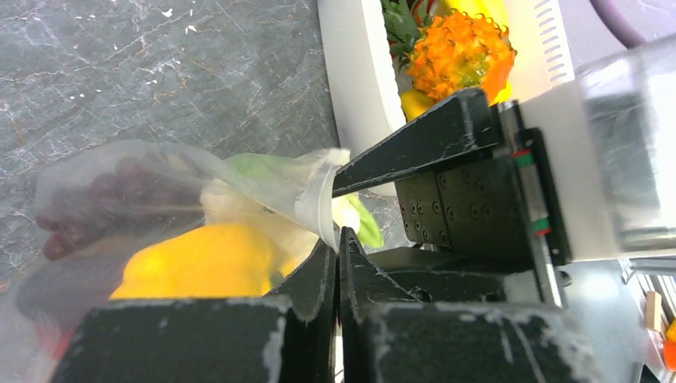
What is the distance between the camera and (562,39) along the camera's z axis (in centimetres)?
41.0

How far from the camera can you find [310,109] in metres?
0.405

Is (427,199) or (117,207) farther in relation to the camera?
(117,207)

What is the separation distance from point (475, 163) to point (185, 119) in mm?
298

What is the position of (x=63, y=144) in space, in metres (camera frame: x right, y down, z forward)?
(-0.238, -0.040, 0.289)

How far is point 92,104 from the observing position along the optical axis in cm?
30.3

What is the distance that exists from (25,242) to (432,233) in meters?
0.312

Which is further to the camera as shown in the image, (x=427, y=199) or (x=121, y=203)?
(x=121, y=203)

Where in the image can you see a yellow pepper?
[199, 258]

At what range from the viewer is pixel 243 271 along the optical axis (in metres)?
0.233

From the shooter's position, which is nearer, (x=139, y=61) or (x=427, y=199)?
(x=427, y=199)

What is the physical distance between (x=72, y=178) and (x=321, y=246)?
0.934 feet

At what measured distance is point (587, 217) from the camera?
0.366ft

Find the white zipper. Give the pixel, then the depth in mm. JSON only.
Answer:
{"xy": [315, 203], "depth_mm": 153}

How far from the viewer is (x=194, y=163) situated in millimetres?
336

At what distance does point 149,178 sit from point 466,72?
32.1 centimetres

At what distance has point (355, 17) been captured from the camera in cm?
31.8

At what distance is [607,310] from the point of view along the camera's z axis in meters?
0.627

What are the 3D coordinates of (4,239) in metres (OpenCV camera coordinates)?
(-0.262, 0.037, 0.264)
